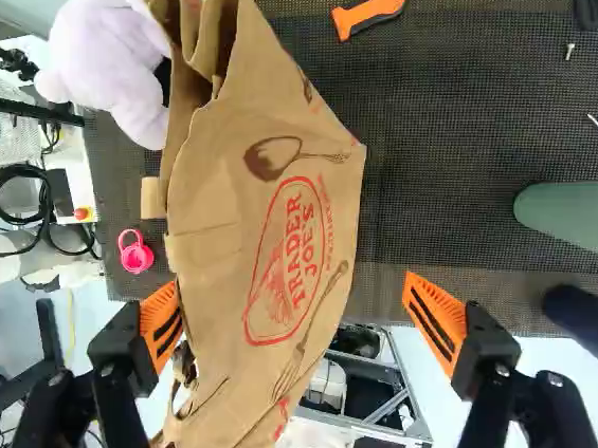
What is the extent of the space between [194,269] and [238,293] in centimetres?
5.8

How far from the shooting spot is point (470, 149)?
0.392 metres

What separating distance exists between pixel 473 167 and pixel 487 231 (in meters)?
0.109

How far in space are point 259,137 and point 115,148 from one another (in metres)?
0.440

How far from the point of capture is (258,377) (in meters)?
0.246

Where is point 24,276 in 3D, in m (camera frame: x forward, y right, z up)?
(0.666, -0.737, -0.141)

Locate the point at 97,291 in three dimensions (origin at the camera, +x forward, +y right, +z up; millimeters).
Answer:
(1302, -1039, -348)

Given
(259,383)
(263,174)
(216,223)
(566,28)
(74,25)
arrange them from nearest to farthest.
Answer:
(216,223), (263,174), (259,383), (74,25), (566,28)

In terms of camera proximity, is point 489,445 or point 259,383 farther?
point 259,383

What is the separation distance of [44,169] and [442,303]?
0.943m

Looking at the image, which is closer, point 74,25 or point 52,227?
point 74,25

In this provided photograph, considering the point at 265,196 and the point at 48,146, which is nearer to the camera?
the point at 265,196

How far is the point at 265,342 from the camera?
0.255 metres

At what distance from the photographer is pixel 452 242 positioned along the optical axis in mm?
419

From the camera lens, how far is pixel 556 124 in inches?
14.47

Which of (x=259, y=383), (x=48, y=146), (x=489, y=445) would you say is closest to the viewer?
(x=489, y=445)

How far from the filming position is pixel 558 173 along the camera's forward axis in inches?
14.91

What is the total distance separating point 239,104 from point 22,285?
1.975 meters

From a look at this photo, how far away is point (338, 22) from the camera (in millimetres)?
378

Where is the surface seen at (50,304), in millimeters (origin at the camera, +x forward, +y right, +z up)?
(1347, -1345, -438)

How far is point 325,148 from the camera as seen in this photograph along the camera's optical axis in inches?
10.32

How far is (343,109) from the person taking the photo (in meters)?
0.411

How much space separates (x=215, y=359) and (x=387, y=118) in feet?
1.311
